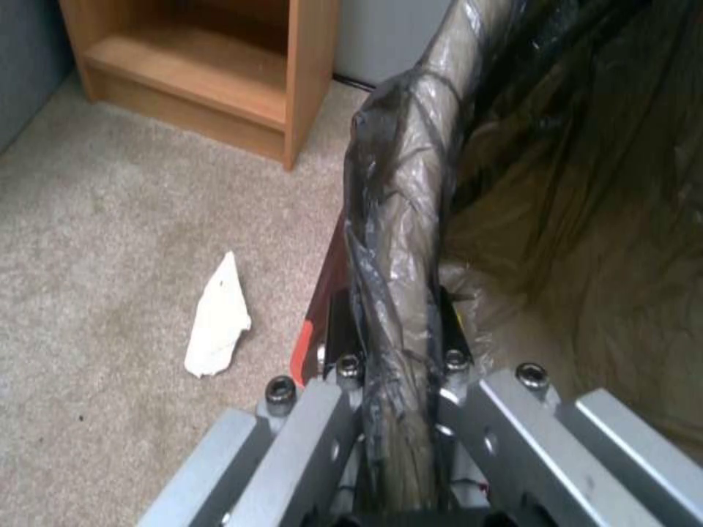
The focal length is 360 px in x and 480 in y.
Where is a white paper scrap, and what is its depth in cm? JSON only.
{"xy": [223, 319], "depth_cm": 44.1}
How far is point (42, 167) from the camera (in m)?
0.55
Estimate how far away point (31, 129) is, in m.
0.58
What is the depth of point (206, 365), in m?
0.43
